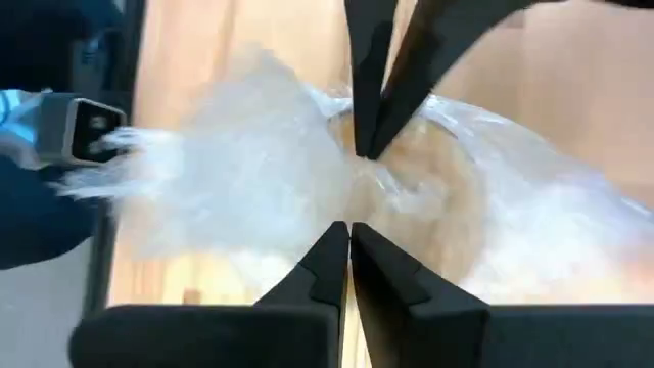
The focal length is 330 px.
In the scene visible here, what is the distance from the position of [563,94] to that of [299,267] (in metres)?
0.22

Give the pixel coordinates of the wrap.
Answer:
[352, 209]

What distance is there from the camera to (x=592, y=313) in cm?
3.5

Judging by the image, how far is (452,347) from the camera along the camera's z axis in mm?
42

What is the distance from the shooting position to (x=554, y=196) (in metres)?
0.20

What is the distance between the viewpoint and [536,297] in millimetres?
204

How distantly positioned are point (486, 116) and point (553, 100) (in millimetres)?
42

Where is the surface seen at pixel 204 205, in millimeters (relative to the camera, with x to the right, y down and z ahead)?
(-85, 14, 227)

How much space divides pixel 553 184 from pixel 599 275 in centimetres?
6.1

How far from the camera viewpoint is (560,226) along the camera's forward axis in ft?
0.67

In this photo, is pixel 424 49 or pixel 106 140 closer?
pixel 424 49

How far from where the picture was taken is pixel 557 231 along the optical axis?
20.4 cm

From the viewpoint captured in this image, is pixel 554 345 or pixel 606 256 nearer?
pixel 554 345

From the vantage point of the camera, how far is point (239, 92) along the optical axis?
233mm

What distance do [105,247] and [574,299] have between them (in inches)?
12.47

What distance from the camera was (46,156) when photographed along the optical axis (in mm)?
196

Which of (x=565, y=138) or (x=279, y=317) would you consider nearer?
(x=279, y=317)

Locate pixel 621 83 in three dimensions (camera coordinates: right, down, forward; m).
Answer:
(0.182, -0.063, 0.203)
